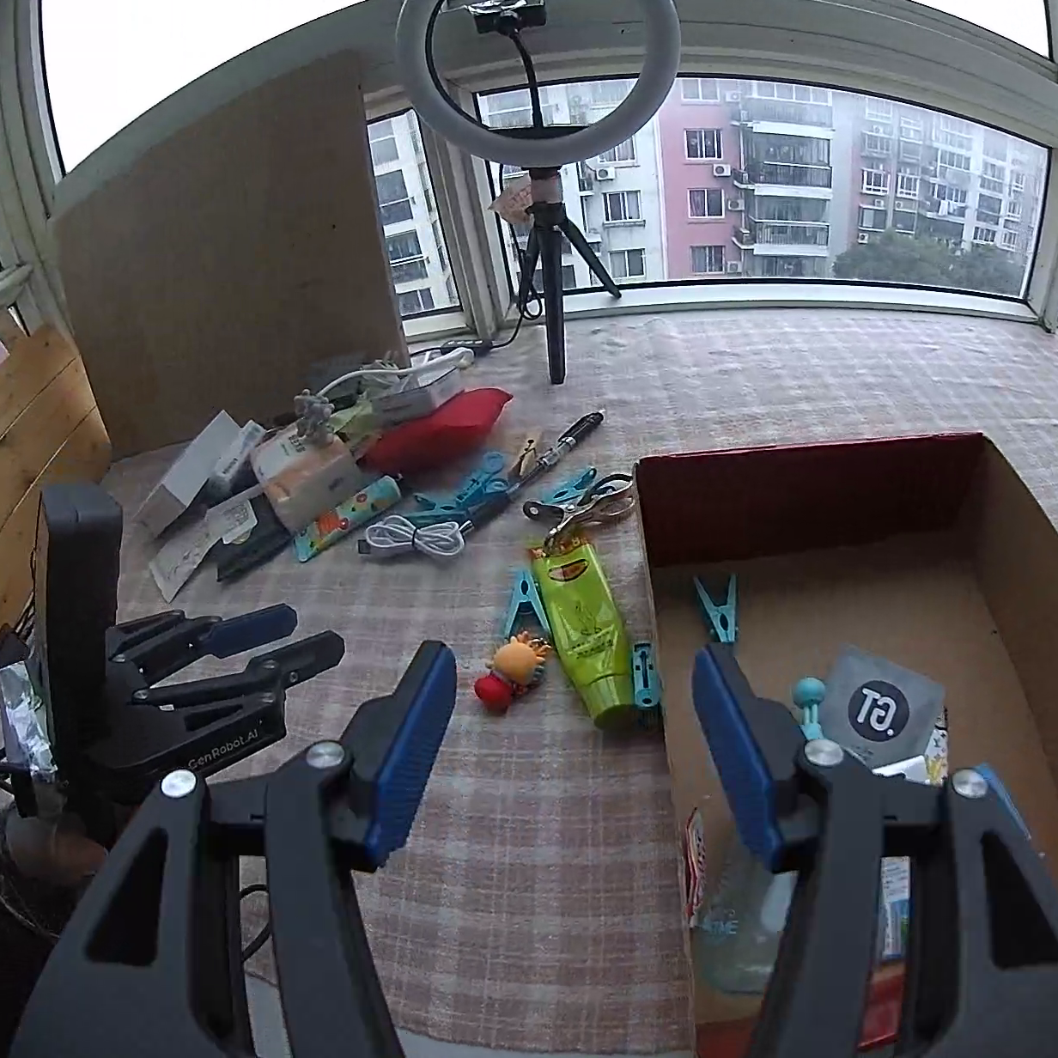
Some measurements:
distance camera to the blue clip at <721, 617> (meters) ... 0.303
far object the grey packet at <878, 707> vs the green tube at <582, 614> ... green tube
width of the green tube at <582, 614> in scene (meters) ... 0.042
